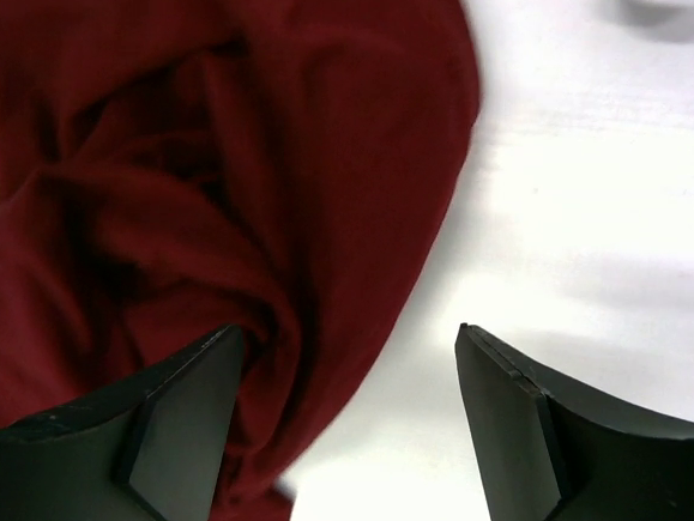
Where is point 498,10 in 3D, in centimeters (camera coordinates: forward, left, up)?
(18.0, -5.8, 9.6)

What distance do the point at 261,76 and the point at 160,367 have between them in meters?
0.122

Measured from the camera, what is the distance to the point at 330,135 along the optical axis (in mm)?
179

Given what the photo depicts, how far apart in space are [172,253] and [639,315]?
18.6 cm

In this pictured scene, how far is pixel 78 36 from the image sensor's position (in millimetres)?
178

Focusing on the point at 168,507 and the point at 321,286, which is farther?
the point at 321,286

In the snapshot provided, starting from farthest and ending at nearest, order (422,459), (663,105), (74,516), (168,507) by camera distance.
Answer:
1. (422,459)
2. (663,105)
3. (168,507)
4. (74,516)

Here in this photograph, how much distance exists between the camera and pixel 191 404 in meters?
0.104

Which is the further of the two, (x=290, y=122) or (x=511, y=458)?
(x=290, y=122)

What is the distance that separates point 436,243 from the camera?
0.203 metres

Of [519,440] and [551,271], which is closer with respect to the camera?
[519,440]

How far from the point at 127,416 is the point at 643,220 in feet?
0.628

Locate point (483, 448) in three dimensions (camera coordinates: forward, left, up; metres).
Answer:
(0.118, -0.035, -0.048)

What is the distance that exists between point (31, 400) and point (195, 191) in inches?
3.99

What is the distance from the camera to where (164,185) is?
6.64 inches

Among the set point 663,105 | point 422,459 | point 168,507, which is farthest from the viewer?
point 422,459

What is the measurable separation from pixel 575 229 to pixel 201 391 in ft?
0.511

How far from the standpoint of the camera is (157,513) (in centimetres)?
8.6

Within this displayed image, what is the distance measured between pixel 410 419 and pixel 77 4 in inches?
8.70

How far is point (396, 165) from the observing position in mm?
177

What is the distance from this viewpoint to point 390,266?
17.8 centimetres

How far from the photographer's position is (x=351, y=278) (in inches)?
7.03

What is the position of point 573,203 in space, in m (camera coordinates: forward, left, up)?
(0.188, -0.091, 0.023)
